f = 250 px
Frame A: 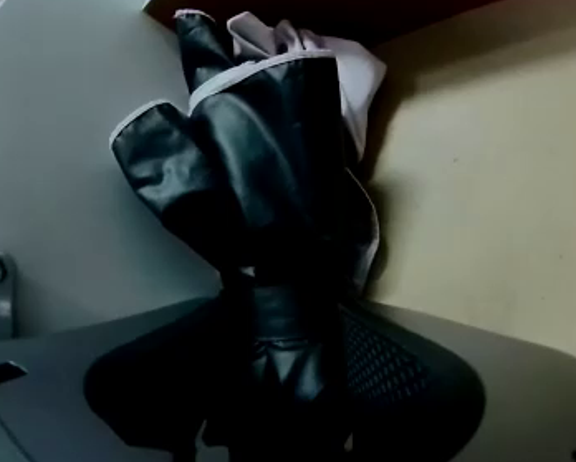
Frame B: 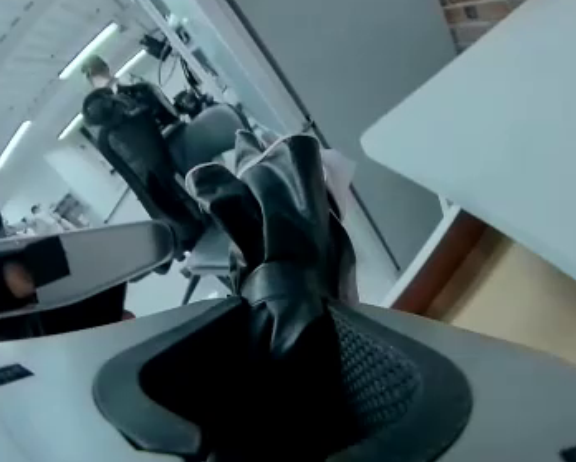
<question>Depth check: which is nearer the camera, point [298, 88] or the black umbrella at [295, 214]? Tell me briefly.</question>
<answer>I'd say the black umbrella at [295, 214].</answer>
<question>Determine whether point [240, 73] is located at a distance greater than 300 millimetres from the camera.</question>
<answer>Yes.</answer>
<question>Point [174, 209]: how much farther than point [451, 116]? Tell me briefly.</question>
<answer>886 millimetres, approximately.</answer>
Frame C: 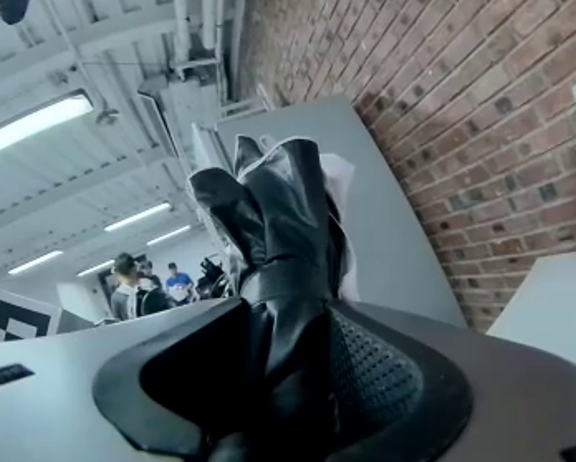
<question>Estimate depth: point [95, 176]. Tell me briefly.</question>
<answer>Roughly 2629 millimetres from the viewpoint.</answer>
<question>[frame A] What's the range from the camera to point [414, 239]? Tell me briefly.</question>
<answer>Estimated at 96 millimetres.</answer>
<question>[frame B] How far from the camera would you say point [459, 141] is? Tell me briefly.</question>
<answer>Somewhere near 168 millimetres.</answer>
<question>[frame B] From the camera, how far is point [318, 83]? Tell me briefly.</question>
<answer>438 millimetres from the camera.</answer>
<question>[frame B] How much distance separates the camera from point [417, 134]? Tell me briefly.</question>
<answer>Around 196 millimetres.</answer>
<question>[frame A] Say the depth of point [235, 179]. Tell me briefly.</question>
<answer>80 millimetres or so.</answer>
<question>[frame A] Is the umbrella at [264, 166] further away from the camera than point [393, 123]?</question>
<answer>No.</answer>
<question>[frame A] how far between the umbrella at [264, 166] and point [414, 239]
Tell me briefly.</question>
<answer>Close to 67 millimetres.</answer>
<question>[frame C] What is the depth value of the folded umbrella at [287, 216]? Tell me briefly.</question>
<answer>About 108 millimetres.</answer>
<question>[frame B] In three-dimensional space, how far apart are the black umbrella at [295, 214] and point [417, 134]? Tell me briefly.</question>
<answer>That's roughly 160 millimetres.</answer>
